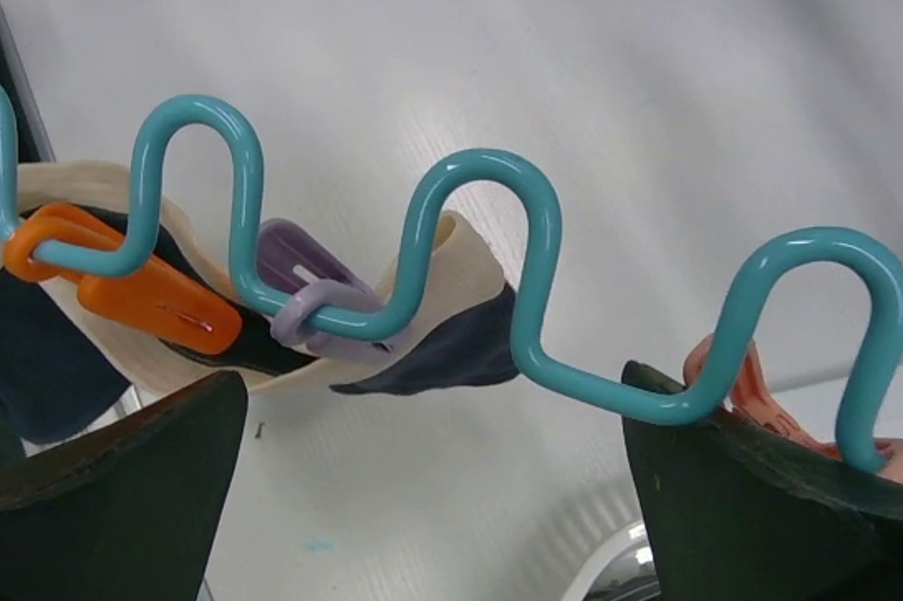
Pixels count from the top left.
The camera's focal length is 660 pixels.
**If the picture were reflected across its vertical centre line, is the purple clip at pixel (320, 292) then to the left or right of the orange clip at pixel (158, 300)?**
left

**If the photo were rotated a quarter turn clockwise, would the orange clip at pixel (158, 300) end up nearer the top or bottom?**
top

